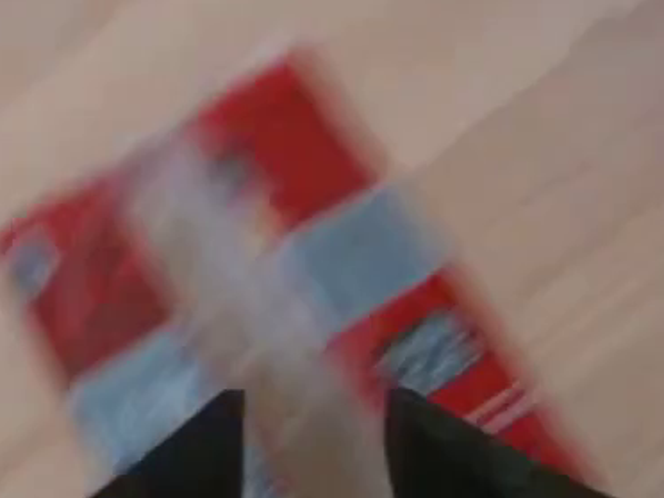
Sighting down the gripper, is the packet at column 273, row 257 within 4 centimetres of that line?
Yes

